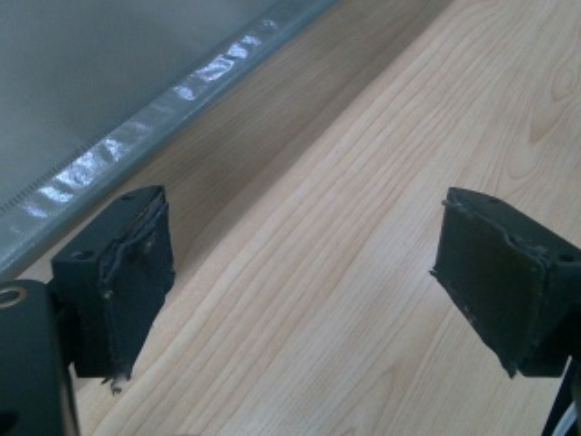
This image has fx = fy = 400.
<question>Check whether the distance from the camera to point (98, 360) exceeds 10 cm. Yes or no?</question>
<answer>no</answer>
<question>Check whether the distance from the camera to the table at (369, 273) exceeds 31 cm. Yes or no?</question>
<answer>no</answer>
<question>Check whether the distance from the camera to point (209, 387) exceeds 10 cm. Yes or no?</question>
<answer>yes</answer>
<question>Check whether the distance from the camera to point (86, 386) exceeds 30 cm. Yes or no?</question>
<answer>no</answer>
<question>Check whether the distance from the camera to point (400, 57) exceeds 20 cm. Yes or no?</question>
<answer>yes</answer>
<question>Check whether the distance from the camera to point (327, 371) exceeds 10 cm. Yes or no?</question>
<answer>yes</answer>
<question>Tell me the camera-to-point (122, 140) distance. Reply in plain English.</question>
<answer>About 20.7 cm from the camera.</answer>
